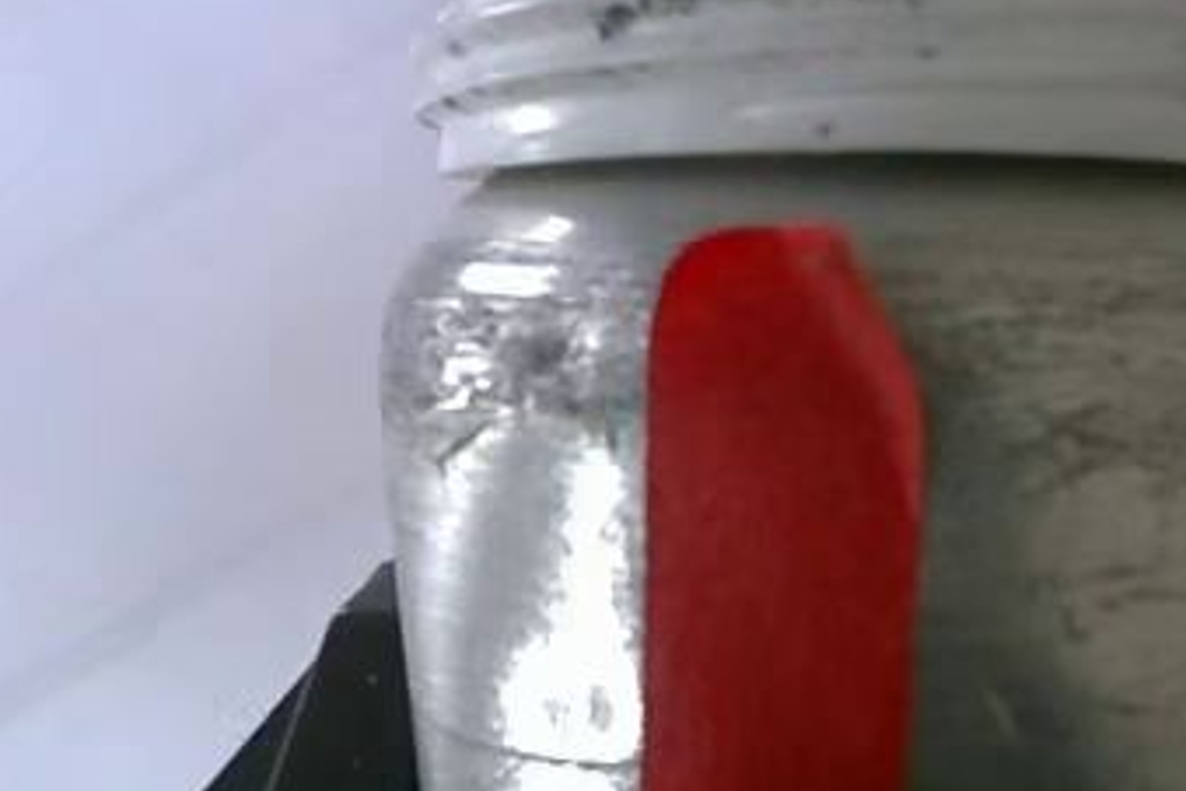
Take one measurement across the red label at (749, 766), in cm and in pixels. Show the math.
Real size ≈ 1.1 cm
Endpoints: (642, 764), (908, 770)
Apparent size = √((908 − 642)² + (770 − 764)²) = 266 px
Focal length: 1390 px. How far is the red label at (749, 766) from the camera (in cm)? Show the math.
Depth = focal length × real size / apparent size = 1390 × 1.1 / 266 = 5.7 cm
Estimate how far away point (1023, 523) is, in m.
0.055
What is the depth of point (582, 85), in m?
0.061
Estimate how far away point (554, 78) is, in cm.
6.2
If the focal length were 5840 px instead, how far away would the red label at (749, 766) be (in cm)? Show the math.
Depth = focal length × real size / apparent size = 5840 × 1.1 / 266 = 24.2 cm
